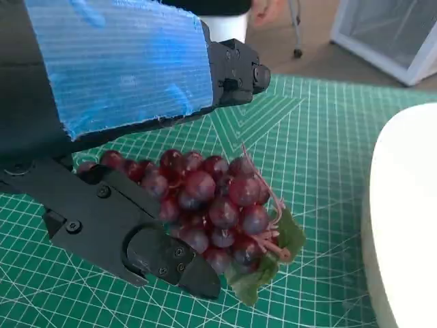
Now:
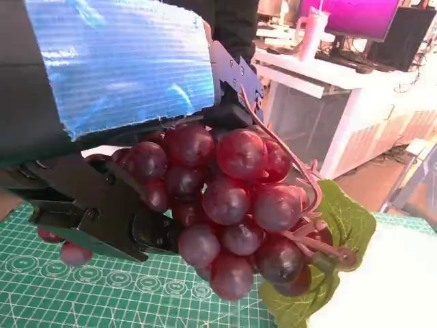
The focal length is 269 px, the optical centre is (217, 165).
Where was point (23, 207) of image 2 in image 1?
hidden
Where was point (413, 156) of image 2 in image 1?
out of view
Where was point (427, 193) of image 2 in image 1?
out of view
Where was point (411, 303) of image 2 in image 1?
out of view
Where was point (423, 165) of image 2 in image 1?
out of view
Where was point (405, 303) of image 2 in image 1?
out of view
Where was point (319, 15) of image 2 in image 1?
out of view
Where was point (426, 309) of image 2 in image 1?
out of view
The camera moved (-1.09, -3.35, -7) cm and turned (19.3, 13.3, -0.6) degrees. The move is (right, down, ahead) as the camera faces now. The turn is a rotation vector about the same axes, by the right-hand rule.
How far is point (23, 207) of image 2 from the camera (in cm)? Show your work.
Same point in image 1: hidden, so can't triangulate
Depth by eye ≈ 33.0 cm
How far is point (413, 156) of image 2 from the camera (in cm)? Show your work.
Same point in image 1: out of view, so can't triangulate
Depth by eye ≈ 105.6 cm
